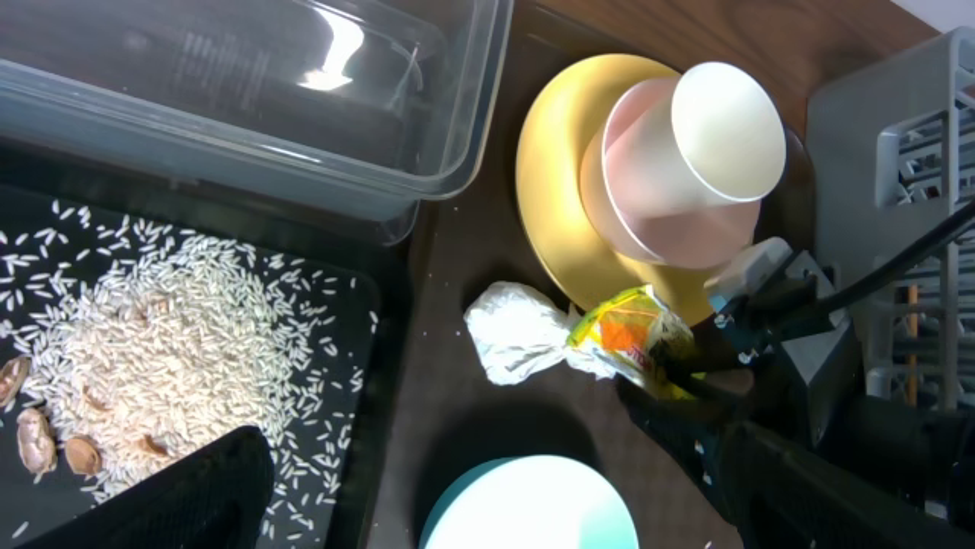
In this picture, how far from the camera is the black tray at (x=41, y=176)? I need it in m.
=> 0.220 metres, roughly.
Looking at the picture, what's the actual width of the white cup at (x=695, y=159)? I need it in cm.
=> 6.7 centimetres, roughly.
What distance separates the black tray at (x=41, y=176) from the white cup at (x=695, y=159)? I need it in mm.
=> Approximately 307 millimetres.
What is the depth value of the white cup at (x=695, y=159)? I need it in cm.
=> 25.0 centimetres, roughly.
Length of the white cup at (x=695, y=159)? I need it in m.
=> 0.094 metres or so.
